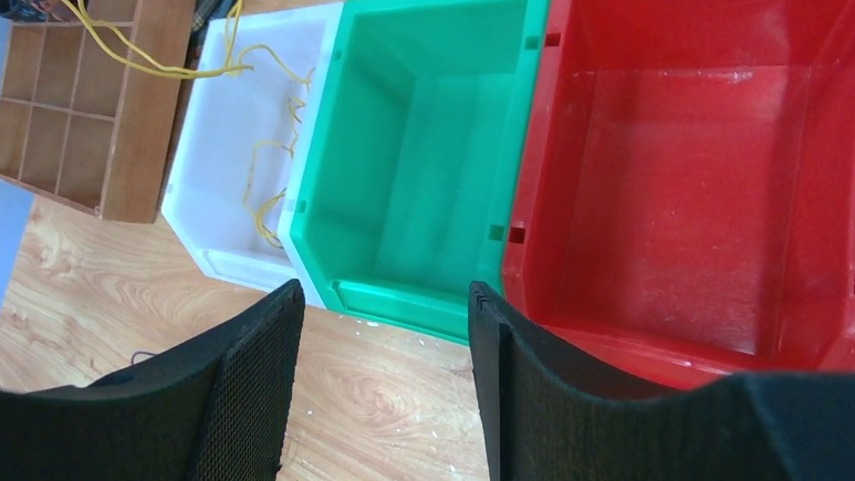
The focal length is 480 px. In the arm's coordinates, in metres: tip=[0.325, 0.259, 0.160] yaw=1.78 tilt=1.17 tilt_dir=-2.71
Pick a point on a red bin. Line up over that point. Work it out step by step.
Red bin: at (705, 180)
Going straight down, the gripper lands at: (515, 322)
Error right in the image ≈ 0.103 m
Error up in the image ≈ 0.066 m
Image right, in the arm's axes = (cos(yaw), sin(yaw)) = (cos(1.78), sin(1.78)) = (-0.208, 0.978)
Image up, in the arm's axes = (-sin(yaw), cos(yaw)) = (-0.978, -0.208)
Move = error right × image right + error up × image up = 0.103 × (-0.208, 0.978) + 0.066 × (-0.978, -0.208) = (-0.086, 0.087) m
New position = tip + move = (0.325, 0.259) + (-0.086, 0.087) = (0.239, 0.346) m
Distance to move = √((-0.086)² + 0.087²) = 0.122 m
Already lined up (within 0.02 m)? 0.122 ≥ 0.02, so no
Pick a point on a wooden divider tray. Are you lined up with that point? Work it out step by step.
Wooden divider tray: at (141, 114)
Going straight down, the gripper lands at: (515, 322)
Error right in the image ≈ -0.315 m
Error up in the image ≈ 0.189 m
Image right, in the arm's axes = (cos(yaw), sin(yaw)) = (cos(1.78), sin(1.78)) = (-0.208, 0.978)
Image up, in the arm's axes = (-sin(yaw), cos(yaw)) = (-0.978, -0.208)
Move = error right × image right + error up × image up = -0.315 × (-0.208, 0.978) + 0.189 × (-0.978, -0.208) = (-0.119, -0.347) m
New position = tip + move = (0.325, 0.259) + (-0.119, -0.347) = (0.206, -0.088) m
Distance to move = √((-0.119)² + (-0.347)²) = 0.367 m
Lined up (within 0.02 m)? 0.367 ≥ 0.02, so no
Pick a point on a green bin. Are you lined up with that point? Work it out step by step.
Green bin: at (417, 136)
Going straight down, the gripper lands at: (515, 322)
Error right in the image ≈ -0.059 m
Error up in the image ≈ 0.126 m
Image right, in the arm's axes = (cos(yaw), sin(yaw)) = (cos(1.78), sin(1.78)) = (-0.208, 0.978)
Image up, in the arm's axes = (-sin(yaw), cos(yaw)) = (-0.978, -0.208)
Move = error right × image right + error up × image up = -0.059 × (-0.208, 0.978) + 0.126 × (-0.978, -0.208) = (-0.111, -0.084) m
New position = tip + move = (0.325, 0.259) + (-0.111, -0.084) = (0.214, 0.175) m
Distance to move = √((-0.111)² + (-0.084)²) = 0.139 m
Lined up (within 0.02 m)? 0.139 ≥ 0.02, so no
